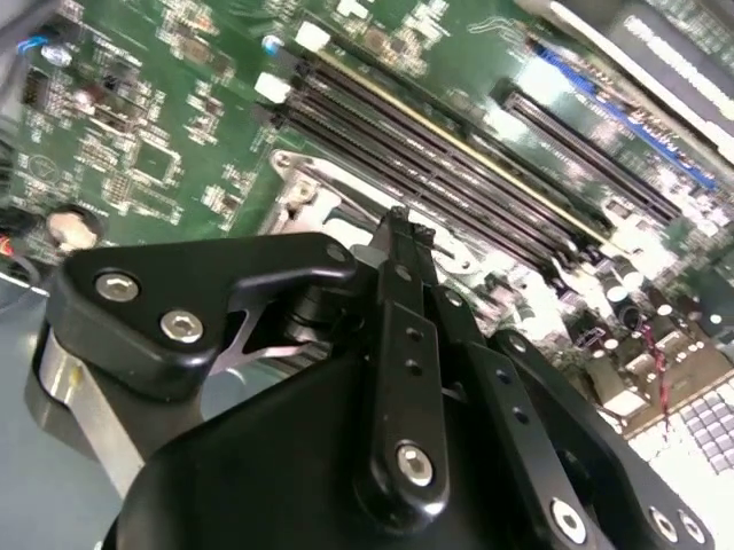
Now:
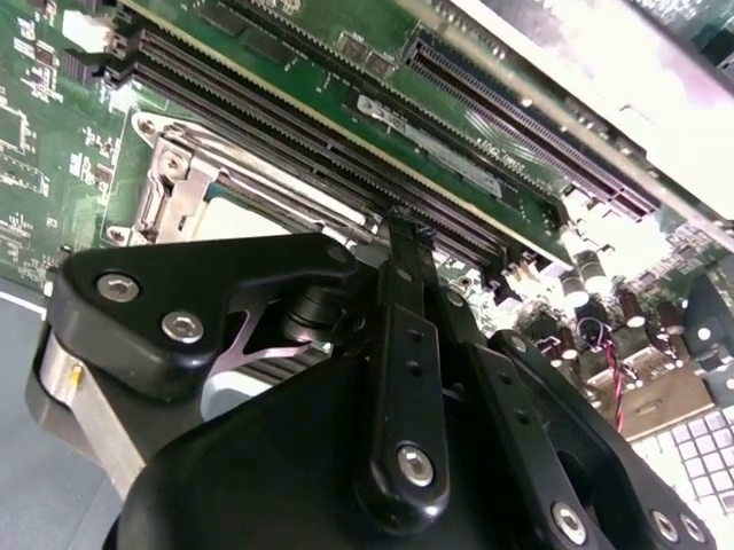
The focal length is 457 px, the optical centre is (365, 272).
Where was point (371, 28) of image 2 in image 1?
[474, 86]
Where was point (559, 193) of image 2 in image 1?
[602, 207]
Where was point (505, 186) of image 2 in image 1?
[569, 200]
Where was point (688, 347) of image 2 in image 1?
[705, 331]
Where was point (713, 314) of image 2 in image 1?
[722, 301]
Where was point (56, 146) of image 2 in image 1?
[198, 180]
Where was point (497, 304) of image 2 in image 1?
[560, 298]
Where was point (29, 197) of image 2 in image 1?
[158, 226]
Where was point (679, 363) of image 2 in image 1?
[700, 344]
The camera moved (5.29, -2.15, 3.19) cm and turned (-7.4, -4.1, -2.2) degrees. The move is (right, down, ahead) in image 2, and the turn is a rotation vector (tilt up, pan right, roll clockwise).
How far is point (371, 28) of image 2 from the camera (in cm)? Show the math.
In image 1: (474, 86)
Lens distortion: small
With the camera's turn undone = (474, 86) rotated by (7.4, 4.1, 2.2) degrees = (527, 13)
Disparity in x = 527 − 371 = 156 px
Pixels from centre = 527 − 365 = 162 px
Depth = (focal length × move right − pixels from centre × move ahead) / disparity = (457 × 5.29 − 162 × 3.19) / 156 = (2417.53 − 516.78) / 156 = 1900.75 / 156 = 12.2 cm
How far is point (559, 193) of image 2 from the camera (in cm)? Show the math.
In image 1: (602, 207)
Lens distortion: small
With the camera's turn undone = (602, 207) rotated by (7.4, 4.1, 2.2) degrees = (656, 152)
Disparity in x = 656 − 559 = 97 px
Pixels from centre = 656 − 365 = 291 px
Depth = (focal length × move right − pixels from centre × move ahead) / disparity = (457 × 5.29 − 291 × 3.19) / 97 = (2417.53 − 928.29) / 97 = 1489.24 / 97 = 15.4 cm
